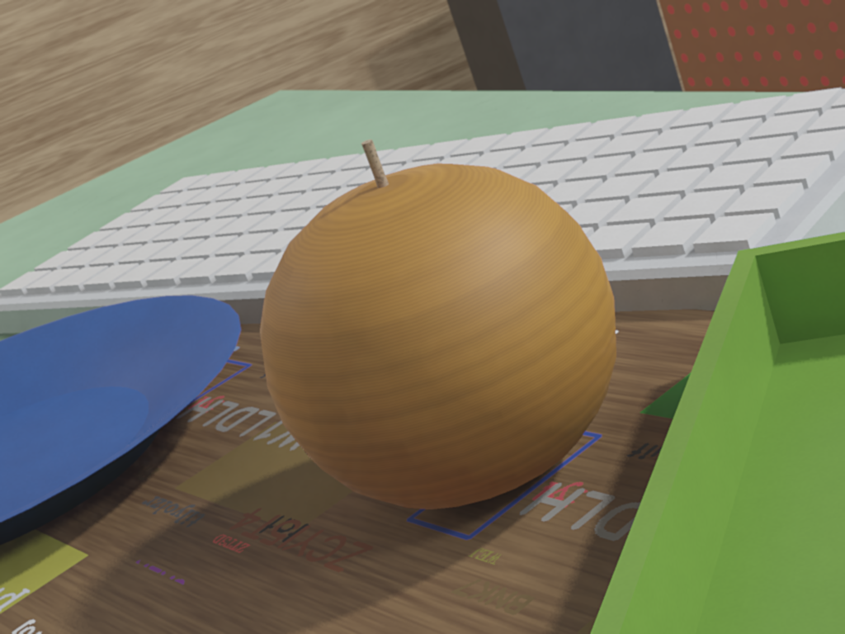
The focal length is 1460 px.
* **measured depth of the spot at pixel [656, 466]:** 25.9cm.
* **Distance (the spot at pixel [118, 311], the spot at pixel [546, 529]):** 23.5cm.
* **true distance the spot at pixel [496, 489] to the spot at pixel [663, 50]:** 269.9cm.
* **the spot at pixel [496, 489] distance from viewpoint:** 30.6cm.
* **the spot at pixel [98, 352] or the spot at pixel [663, 50] farther away:** The spot at pixel [663, 50].
* **the spot at pixel [709, 151] z-depth:** 44.5cm.
* **the spot at pixel [118, 311] distance to camera:** 49.5cm.
